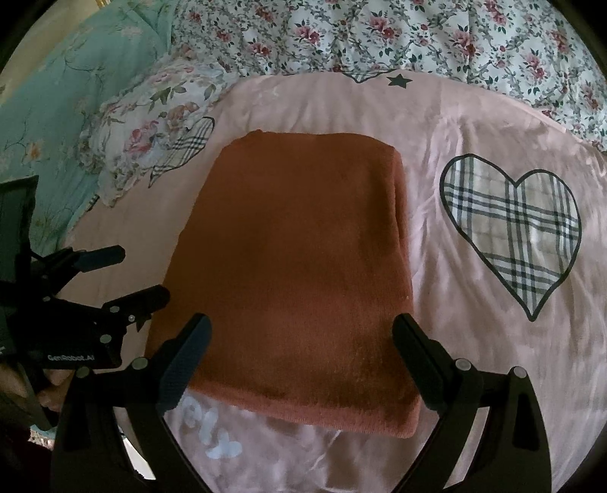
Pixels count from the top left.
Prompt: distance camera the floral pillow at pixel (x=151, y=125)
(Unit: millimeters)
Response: 409 mm

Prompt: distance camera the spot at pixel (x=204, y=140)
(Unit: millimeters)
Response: 386 mm

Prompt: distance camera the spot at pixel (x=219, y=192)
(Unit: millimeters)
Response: 240 mm

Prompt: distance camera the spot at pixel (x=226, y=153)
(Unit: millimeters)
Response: 287 mm

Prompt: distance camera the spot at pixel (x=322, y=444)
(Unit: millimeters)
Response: 134 mm

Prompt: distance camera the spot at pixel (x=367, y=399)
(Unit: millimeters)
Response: 119 mm

